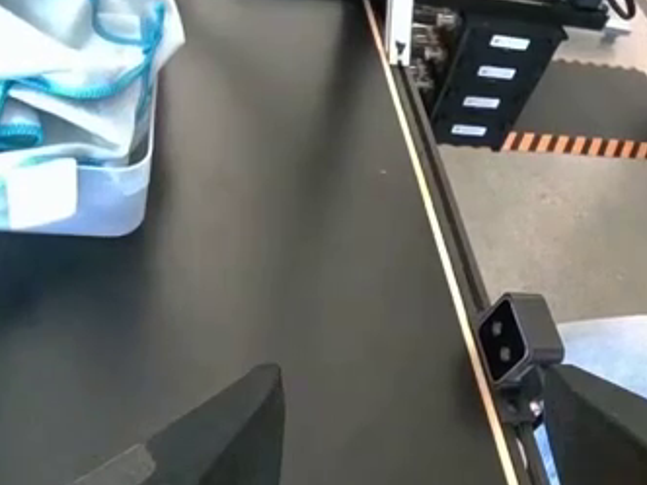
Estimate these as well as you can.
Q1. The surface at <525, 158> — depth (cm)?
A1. 195.7 cm

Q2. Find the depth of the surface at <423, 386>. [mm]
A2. 383 mm

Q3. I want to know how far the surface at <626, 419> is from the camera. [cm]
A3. 7.8 cm

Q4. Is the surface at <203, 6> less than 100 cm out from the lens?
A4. yes

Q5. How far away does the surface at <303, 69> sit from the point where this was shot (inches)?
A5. 22.0 in

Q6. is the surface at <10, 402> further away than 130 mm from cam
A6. yes

